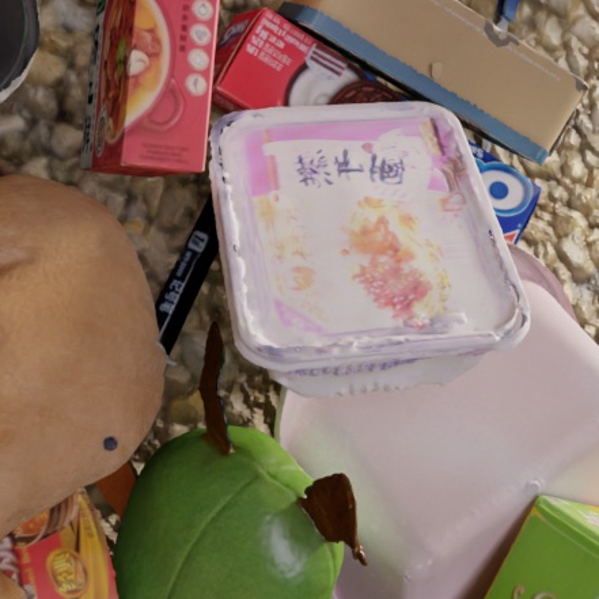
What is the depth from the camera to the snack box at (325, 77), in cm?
72.5
